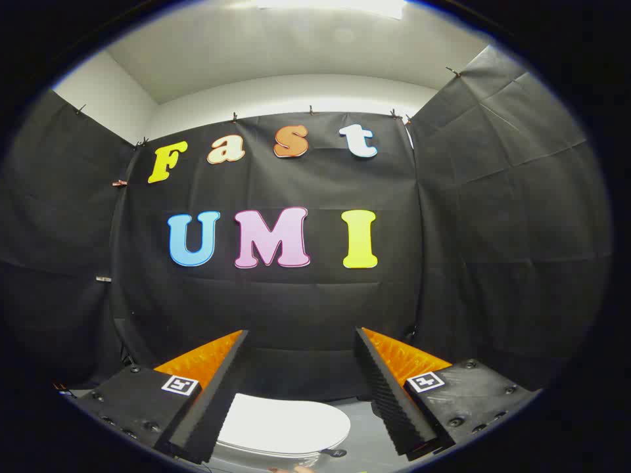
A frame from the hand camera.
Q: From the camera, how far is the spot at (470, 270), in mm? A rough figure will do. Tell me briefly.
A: Somewhere near 690 mm.
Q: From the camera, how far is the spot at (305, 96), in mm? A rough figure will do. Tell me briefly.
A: Somewhere near 1329 mm.
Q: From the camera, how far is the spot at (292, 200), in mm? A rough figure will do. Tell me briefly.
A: Somewhere near 997 mm.
